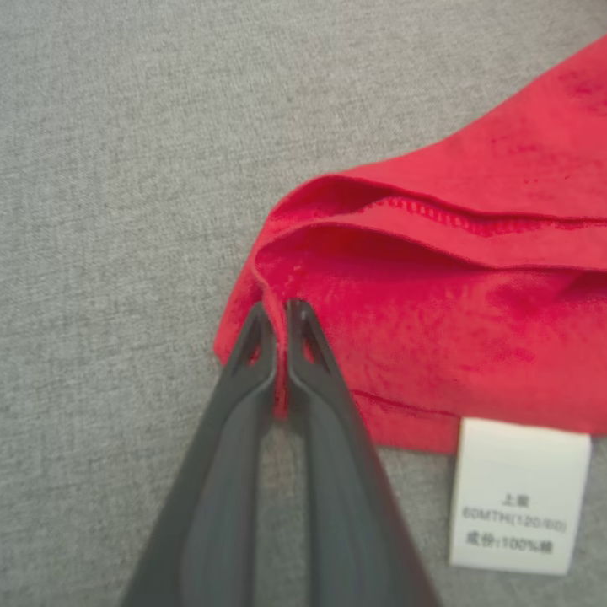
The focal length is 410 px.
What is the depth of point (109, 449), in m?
0.097
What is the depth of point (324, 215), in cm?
11.2
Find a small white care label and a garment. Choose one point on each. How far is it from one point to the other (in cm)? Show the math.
Small white care label: pixel (524, 462), depth: about 8.6 cm
Garment: pixel (547, 271), depth: about 9.6 cm
Offset across the image: about 4.3 cm
Depth offset = 9.6 - 8.6 = 1.0 cm
Straight-line distance = sqrt(offset across the image^2 + depth offset^2) = sqrt(4.3^2 + 1.0^2) = 4.4 cm
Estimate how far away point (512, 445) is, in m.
0.087
